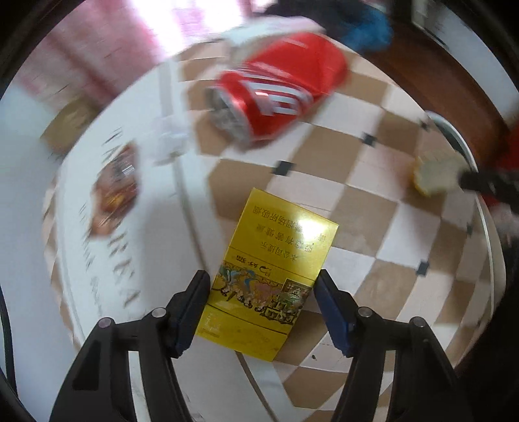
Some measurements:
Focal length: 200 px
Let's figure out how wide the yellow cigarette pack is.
54mm

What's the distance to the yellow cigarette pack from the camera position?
113mm

